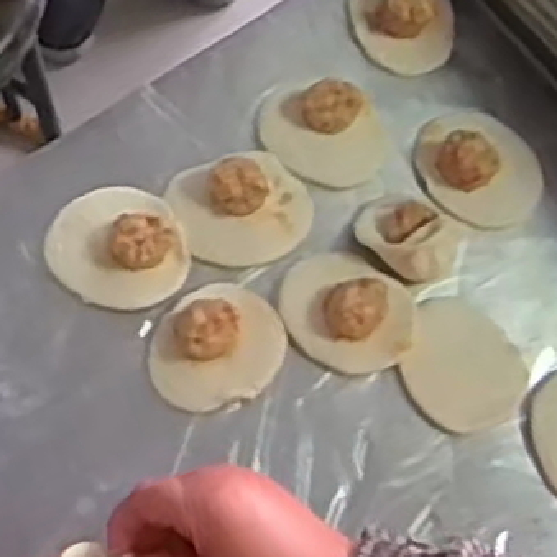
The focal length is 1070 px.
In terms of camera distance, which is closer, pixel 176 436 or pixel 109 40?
pixel 176 436

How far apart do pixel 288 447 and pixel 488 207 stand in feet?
0.782

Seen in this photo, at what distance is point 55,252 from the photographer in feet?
2.376

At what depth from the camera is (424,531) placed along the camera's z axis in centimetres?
69.3

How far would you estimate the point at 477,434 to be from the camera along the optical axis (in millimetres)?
723

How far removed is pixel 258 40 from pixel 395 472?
334 millimetres

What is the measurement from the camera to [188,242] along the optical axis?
2.435 ft

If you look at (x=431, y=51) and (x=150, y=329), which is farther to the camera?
(x=431, y=51)

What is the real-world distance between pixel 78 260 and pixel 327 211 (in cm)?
18.1

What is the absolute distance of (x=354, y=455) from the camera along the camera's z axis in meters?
0.713

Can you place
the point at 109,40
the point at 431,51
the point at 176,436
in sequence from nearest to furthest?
1. the point at 176,436
2. the point at 431,51
3. the point at 109,40

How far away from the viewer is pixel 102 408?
0.701 meters

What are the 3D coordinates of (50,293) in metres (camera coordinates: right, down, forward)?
(-0.155, 0.010, 0.717)

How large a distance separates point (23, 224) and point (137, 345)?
118mm

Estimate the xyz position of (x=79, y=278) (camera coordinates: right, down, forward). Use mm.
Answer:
(-135, 0, 719)

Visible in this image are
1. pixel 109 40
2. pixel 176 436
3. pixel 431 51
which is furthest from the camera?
pixel 109 40

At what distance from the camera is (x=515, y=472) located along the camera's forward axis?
709mm

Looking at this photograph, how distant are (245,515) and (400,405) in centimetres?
24.2

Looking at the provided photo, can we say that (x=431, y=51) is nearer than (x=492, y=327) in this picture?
No

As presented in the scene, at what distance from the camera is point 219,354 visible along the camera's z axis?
2.288ft

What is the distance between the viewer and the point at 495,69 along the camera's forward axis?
82.6 centimetres

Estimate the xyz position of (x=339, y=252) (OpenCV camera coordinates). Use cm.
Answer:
(4.2, -1.9, 75.5)

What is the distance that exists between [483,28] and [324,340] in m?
0.285
